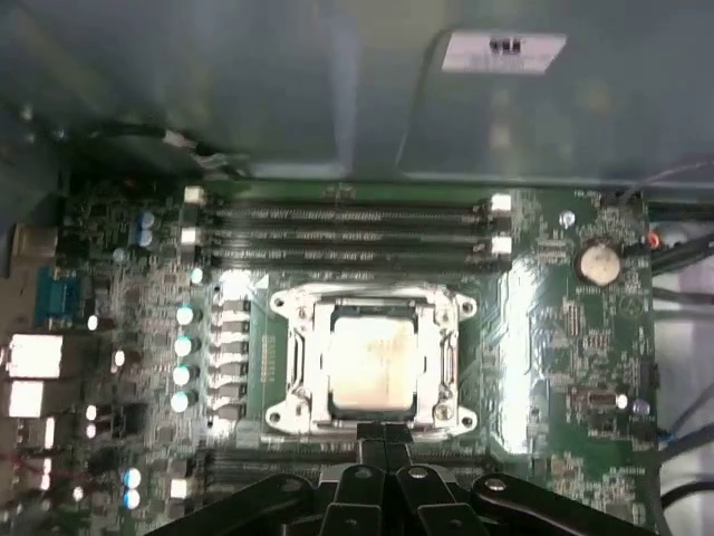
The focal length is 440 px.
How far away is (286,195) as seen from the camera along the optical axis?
230 millimetres

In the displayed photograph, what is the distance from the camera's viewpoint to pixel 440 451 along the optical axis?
217 mm

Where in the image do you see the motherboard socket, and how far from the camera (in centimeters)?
(292, 360), 21.8 centimeters

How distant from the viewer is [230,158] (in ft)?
0.698

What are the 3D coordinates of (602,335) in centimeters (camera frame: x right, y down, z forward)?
(12.6, 3.2, 22.5)

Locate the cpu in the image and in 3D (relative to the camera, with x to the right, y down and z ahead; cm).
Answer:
(374, 360), at (0.8, 4.2, 21.4)

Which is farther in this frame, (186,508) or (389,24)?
(186,508)

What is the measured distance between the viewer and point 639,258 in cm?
22.9

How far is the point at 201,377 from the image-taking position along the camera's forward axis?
0.220m

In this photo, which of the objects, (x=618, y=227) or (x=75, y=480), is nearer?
(x=75, y=480)

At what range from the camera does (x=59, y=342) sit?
192 millimetres

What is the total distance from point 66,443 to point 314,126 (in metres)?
0.190

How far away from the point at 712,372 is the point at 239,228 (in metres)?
0.264

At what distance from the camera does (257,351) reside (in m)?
0.222

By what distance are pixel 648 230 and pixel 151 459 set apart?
280mm

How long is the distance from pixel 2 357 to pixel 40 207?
0.071m

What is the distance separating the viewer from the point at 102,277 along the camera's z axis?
0.738 ft

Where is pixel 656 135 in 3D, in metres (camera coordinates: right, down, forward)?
(0.116, -0.054, 0.170)

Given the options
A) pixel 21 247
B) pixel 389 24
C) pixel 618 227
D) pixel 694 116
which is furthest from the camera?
pixel 618 227
